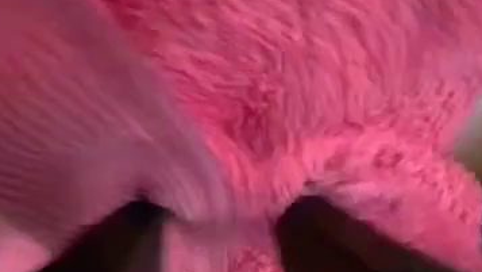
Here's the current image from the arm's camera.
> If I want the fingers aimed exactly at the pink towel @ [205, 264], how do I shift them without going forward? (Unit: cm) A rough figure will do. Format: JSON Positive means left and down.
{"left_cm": 0, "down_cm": 2}
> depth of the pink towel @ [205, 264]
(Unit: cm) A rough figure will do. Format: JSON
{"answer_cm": 12}
